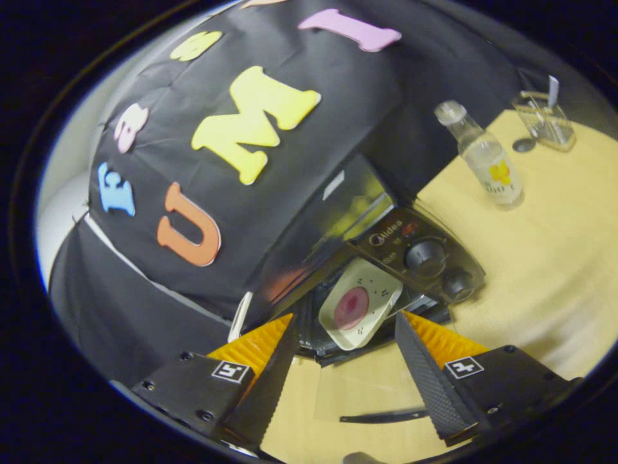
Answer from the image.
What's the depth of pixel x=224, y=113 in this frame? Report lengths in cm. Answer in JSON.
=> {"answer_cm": 49.3}
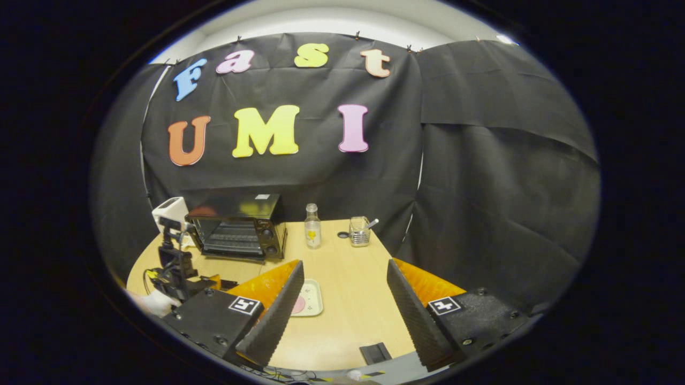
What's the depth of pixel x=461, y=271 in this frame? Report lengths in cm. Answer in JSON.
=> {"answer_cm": 65.0}
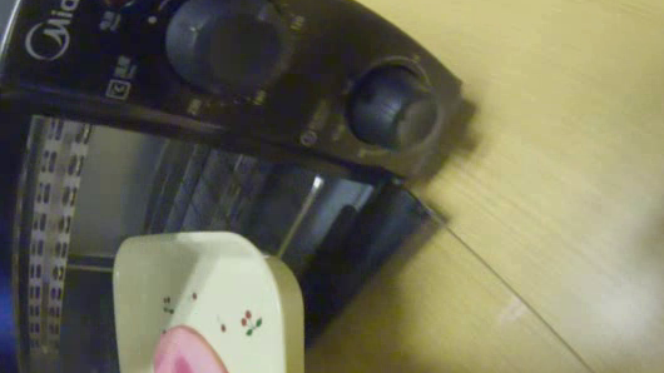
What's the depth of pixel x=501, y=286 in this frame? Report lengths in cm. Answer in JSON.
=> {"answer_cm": 17.6}
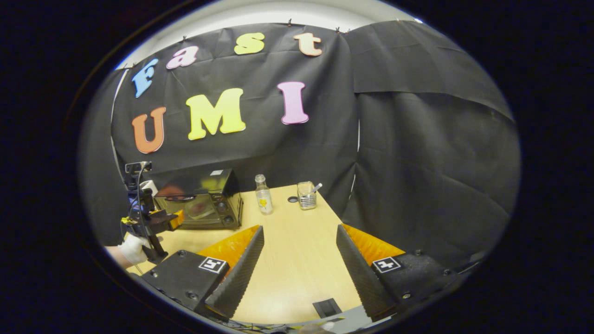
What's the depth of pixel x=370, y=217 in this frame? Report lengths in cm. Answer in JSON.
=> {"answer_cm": 94.1}
